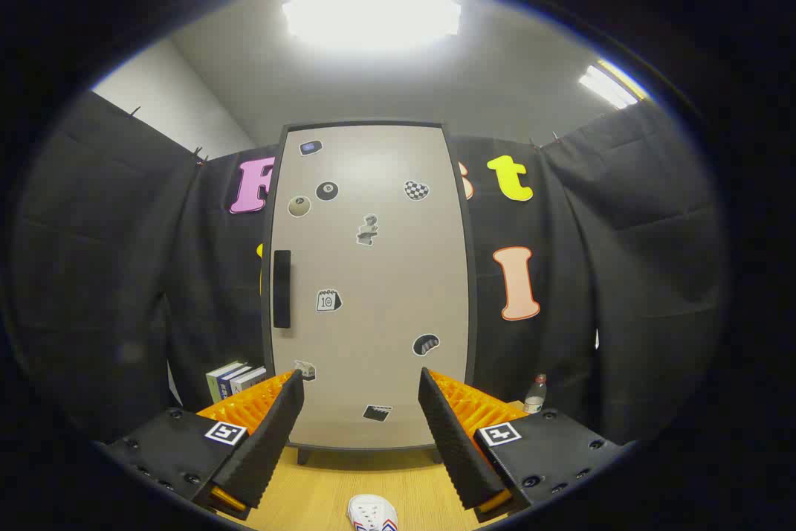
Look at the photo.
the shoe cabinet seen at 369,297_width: 34.8 centimetres
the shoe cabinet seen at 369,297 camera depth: 40.2 centimetres
